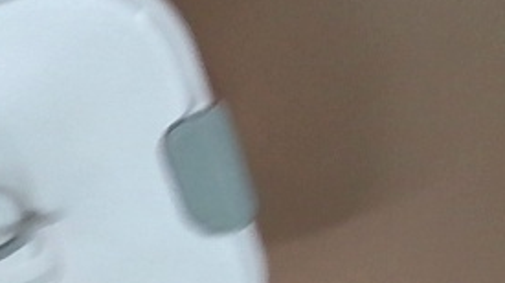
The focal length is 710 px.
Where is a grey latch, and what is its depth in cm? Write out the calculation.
Position in the image: (202, 149)
Opposite edges: (191, 114), (229, 231)
Apparent size = √((229 - 191)² + (231 - 114)²) = 123 px
True size ≈ 6.5 cm
Depth = focal length · true size / apparent size = 710 · 6.5 / 123 = 37.5 cm
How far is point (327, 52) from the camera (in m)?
0.477
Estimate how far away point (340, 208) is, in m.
0.530
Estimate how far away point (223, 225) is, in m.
0.370
